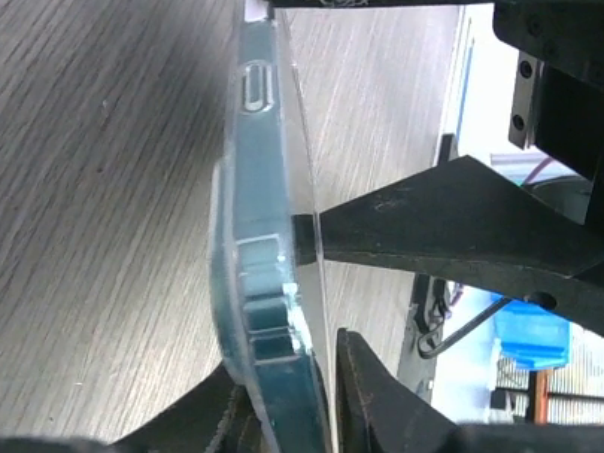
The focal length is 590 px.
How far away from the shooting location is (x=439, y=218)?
7.57 inches

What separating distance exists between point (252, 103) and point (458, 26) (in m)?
0.577

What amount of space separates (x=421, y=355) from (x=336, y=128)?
0.221m

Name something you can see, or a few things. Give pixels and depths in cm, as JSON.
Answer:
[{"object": "phone case", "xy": [269, 277], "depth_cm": 8.0}]

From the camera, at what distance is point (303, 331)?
0.082 m

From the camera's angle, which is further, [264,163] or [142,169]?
[142,169]

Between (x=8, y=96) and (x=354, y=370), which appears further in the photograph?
(x=8, y=96)

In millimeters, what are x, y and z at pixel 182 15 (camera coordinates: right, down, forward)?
(-38, -66, 190)

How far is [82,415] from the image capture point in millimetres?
148

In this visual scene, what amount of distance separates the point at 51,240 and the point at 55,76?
3.9cm

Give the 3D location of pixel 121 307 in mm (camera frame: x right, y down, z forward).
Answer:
(-50, 23, 162)

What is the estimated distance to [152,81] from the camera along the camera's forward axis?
176 mm

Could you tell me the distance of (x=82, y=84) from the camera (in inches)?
5.96

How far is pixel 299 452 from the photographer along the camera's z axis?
0.094m

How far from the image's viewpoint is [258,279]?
0.260ft

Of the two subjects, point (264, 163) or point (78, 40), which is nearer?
point (264, 163)

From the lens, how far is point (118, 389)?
16.0 cm

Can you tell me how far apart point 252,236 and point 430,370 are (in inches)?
17.73
